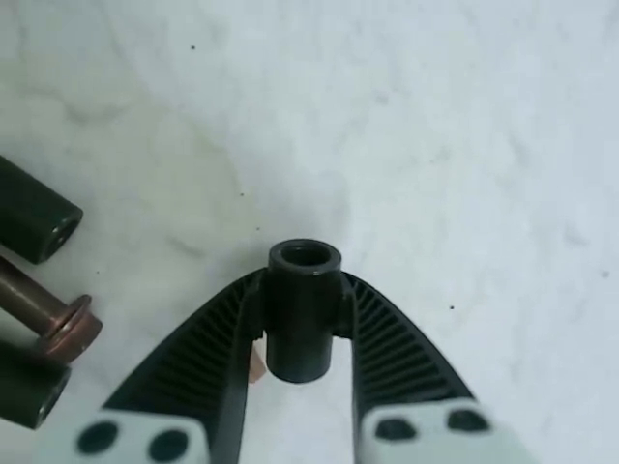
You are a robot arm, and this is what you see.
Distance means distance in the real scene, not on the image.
Between the spot at pixel (x=333, y=37) and the spot at pixel (x=389, y=86), the distance is 21 millimeters.
The spot at pixel (x=581, y=21) sits 128 millimeters from the camera.
The spot at pixel (x=389, y=86) is at a depth of 128 millimeters.
